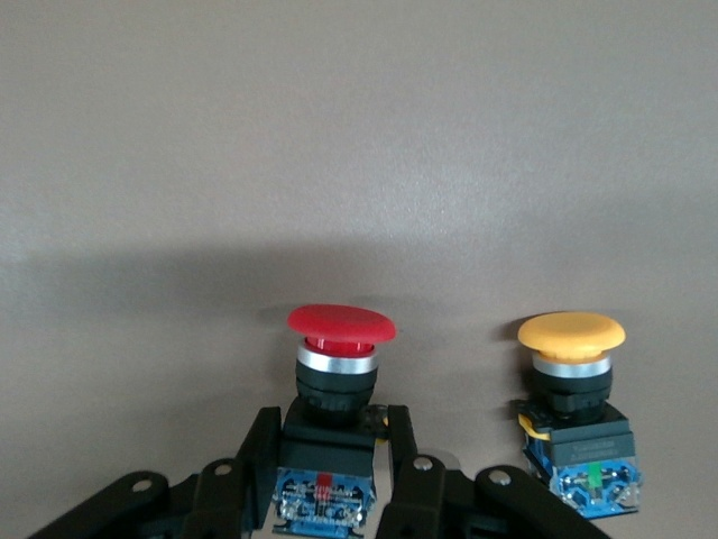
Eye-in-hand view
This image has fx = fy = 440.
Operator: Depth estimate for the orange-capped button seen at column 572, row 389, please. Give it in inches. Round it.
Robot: Around 6 inches.
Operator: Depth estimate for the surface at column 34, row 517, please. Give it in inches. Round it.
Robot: Around 7 inches.
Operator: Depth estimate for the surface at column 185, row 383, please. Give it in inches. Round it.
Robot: Around 7 inches.
